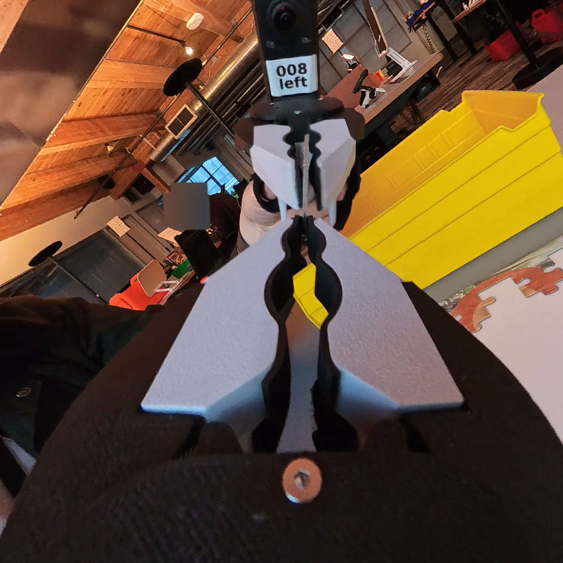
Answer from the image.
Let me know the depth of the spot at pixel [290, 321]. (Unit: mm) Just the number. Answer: 556
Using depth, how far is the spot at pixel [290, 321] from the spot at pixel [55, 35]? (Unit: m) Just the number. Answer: 3.775
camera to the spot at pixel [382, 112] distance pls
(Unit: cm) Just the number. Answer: 147.9
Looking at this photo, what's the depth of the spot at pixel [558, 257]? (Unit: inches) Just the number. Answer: 9.7
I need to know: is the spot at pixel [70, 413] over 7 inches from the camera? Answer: Nope.
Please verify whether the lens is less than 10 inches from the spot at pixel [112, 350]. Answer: Nope.
